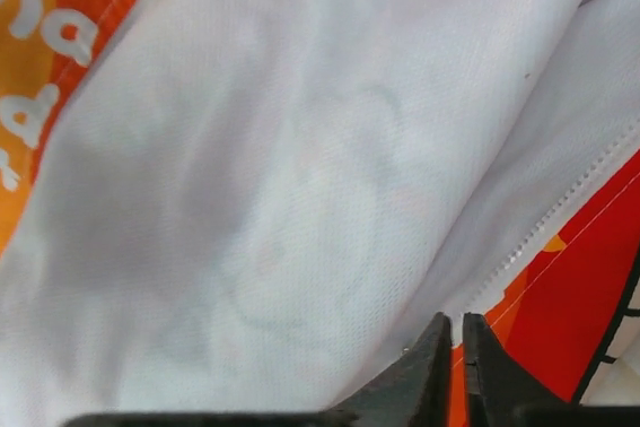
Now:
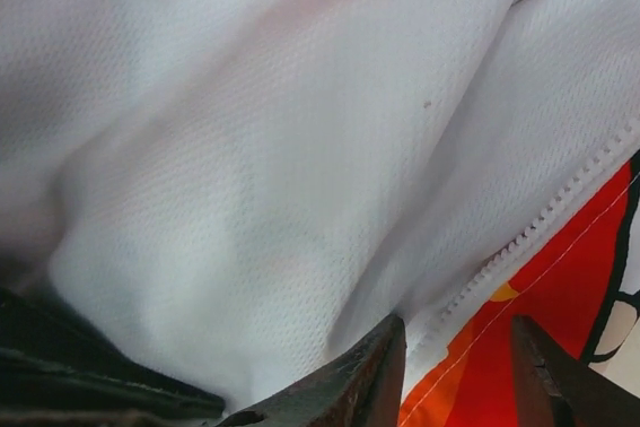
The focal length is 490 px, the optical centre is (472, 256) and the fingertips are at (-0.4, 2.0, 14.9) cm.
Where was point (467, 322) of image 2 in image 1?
[522, 270]
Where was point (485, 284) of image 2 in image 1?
[540, 235]
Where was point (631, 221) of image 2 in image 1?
out of view
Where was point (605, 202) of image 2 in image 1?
out of view
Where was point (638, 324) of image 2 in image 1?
out of view
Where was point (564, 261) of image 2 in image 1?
[605, 215]
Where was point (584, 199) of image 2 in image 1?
[621, 161]
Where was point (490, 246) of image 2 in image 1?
[547, 200]
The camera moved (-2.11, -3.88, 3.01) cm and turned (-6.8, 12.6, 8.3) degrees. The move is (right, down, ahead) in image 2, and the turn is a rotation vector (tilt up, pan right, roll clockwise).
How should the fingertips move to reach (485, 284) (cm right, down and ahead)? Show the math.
Match in image 1: (540, 235)
Lens distortion: small
With the camera's turn undone = (540, 235) rotated by (6.8, -12.6, -8.3) degrees = (424, 175)
Parallax in y = 175 - 284 = -109 px
Pixels from centre = 175 - 256 = -81 px
Depth = (focal length · move down - pixels from centre · move ahead) / parallax = (490 · (-3.88) - (-81) · 3.01) / (-109) = (-1901.2 - (-243.81)) / (-109) = -1657.39 / (-109) = 15.2 cm
Right of the camera = (x - centre x) · depth / focal length = (485 - 472) · 15.2 / 490 = 0.4 cm
Down from the camera = (y - centre y) · depth / focal length = (284 - 256) · 15.2 / 490 = 0.9 cm
From the fingertips = (right, down, depth) - fingertips = (0.4, 0.9, 15.2) - (-0.4, 2.0, 14.9) = (0.8, -1.1, 0.3) cm
Would the fingertips close on that exact spot? maybe
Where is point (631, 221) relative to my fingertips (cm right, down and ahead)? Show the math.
Match in image 1: out of view, so can't triangulate
Estimated depth ≈ 13.2 cm
Right of the camera = (x - centre x) · depth / focal length = (631 - 472) · 13.2 / 490 = 4.3 cm
Down from the camera = (y - centre y) · depth / focal length = (221 - 256) · 13.2 / 490 = -0.9 cm
From the fingertips = (right, down, depth) - fingertips = (4.3, -0.9, 13.2) - (-0.4, 2.0, 14.9) = (4.7, -2.9, -1.7) cm
Would the fingertips close on that exact spot? no
